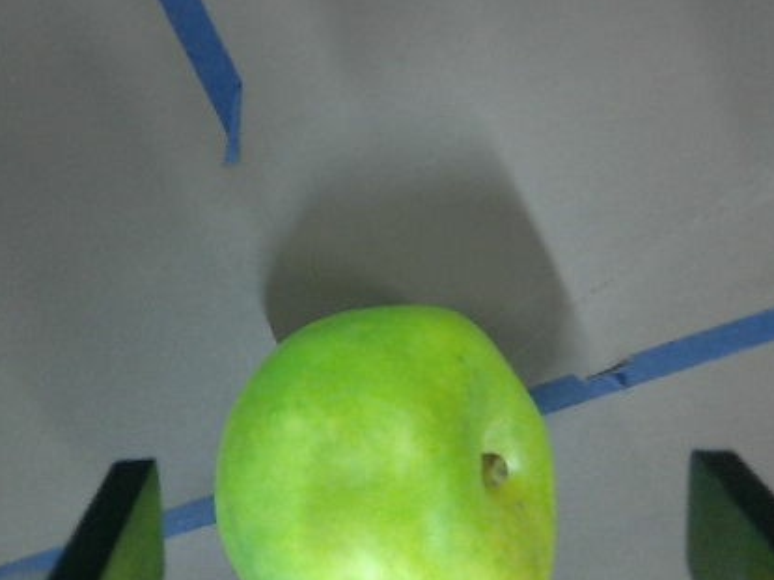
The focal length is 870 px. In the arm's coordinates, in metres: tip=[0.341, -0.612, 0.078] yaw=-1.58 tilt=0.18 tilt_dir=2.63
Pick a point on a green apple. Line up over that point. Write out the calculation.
Green apple: at (385, 461)
Where the gripper would land: (421, 364)
Error right in the image ≈ -0.008 m
Error up in the image ≈ -0.016 m
Image right, in the arm's axes = (cos(yaw), sin(yaw)) = (cos(-1.58), sin(-1.58)) = (-0.009, -1.000)
Image up, in the arm's axes = (-sin(yaw), cos(yaw)) = (1.000, -0.009)
Move = error right × image right + error up × image up = -0.008 × (-0.009, -1.000) + (-0.016) × (1.000, -0.009) = (-0.016, 0.008) m
Goal = tip + move = (0.341, -0.612) + (-0.016, 0.008) = (0.325, -0.604) m
Distance to move = √((-0.016)² + 0.008²) = 0.018 m
Already lined up (within 0.02 m)? 0.018 < 0.02, so yes
